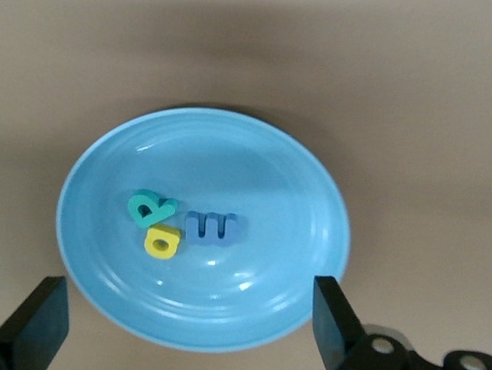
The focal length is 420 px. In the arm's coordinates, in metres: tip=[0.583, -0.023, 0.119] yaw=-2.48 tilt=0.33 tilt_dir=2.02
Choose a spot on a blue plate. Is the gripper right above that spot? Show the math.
Blue plate: pixel (237, 295)
Going straight down, the gripper lands at: (214, 148)
Offset right in the picture ≈ 0.015 m
Offset up in the picture ≈ -0.122 m
Picture right, in the arm's axes = (cos(yaw), sin(yaw)) = (cos(-2.48), sin(-2.48)) = (-0.789, -0.614)
Picture up, in the arm's axes = (-sin(yaw), cos(yaw)) = (0.614, -0.789)
Move = offset right × picture right + offset up × picture up = 0.015 × (-0.789, -0.614) + (-0.122) × (0.614, -0.789) = (-0.087, 0.087) m
New position = tip + move = (0.583, -0.023) + (-0.087, 0.087) = (0.496, 0.064) m
Distance to move = √((-0.087)² + 0.087²) = 0.123 m
Lined up (within 0.02 m)? 0.123 ≥ 0.02, so no
